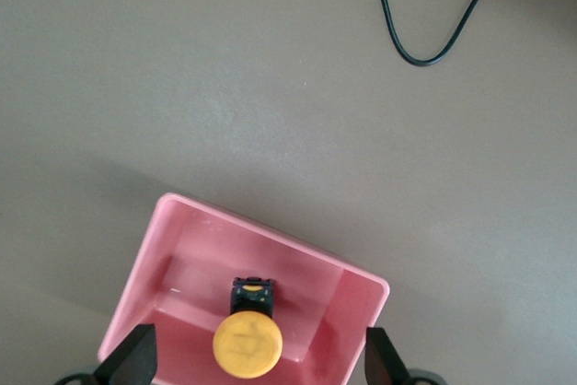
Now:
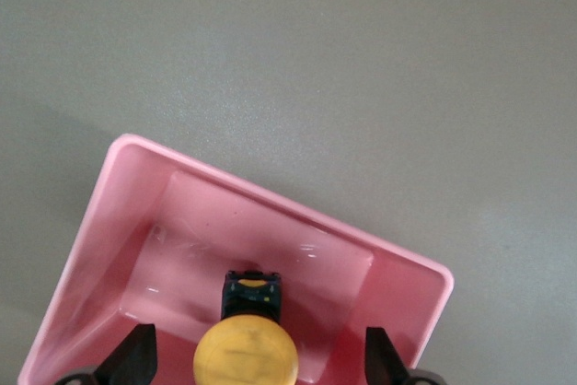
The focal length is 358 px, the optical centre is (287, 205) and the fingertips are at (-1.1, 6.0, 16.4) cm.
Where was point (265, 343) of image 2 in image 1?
[260, 329]
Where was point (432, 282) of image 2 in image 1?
[376, 290]
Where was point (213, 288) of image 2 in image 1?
[223, 289]
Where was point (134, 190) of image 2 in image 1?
[170, 225]
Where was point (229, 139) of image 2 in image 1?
[236, 180]
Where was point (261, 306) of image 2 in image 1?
[259, 304]
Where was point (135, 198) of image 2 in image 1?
[171, 231]
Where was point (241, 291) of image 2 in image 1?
[244, 294]
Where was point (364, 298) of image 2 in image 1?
[335, 299]
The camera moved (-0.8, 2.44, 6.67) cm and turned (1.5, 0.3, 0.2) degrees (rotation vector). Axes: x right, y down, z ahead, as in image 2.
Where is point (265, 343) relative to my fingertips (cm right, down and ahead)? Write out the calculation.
Same point in image 1: (260, 329)
Lens distortion: small
With the camera's turn undone = (260, 329) rotated by (-1.5, -0.3, -0.2) degrees = (258, 340)
Parallax in x = 258 - 265 = -7 px, too small to triangulate
Estimated depth ≈ 12.6 cm
Right of the camera = (x - centre x) × depth / focal length = (265 - 287) × 12.6 / 358 = -0.8 cm
Down from the camera = (y - centre y) × depth / focal length = (343 - 205) × 12.6 / 358 = 4.9 cm
Offset = (right, down, depth) - fingertips = (-0.8, 4.9, 12.6) - (-1.1, 6.0, 16.4) = (0.3, -1.1, -3.8) cm
Between the fingers? maybe
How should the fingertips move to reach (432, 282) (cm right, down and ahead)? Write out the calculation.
Same point in image 1: (376, 290)
Lens distortion: small
With the camera's turn undone = (376, 290) rotated by (-1.5, -0.3, -0.2) degrees = (375, 300)
Parallax in x = 375 - 432 = -57 px
Pixels from centre = 375 - 287 = 88 px
Depth = (focal length × move right - pixels from centre × move ahead) / parallax = (358 × (-0.8) - 88 × 6.67) / (-57) = (-286.4 - 586.96) / (-57) = -873.36 / (-57) = 15.3 cm
Right of the camera = (x - centre x) × depth / focal length = (432 - 287) × 15.3 / 358 = 6.2 cm
Down from the camera = (y - centre y) × depth / focal length = (282 - 205) × 15.3 / 358 = 3.3 cm
Offset = (right, down, depth) - fingertips = (6.2, 3.3, 15.3) - (-1.1, 6.0, 16.4) = (7.3, -2.7, -1.1) cm
Between the fingers? no
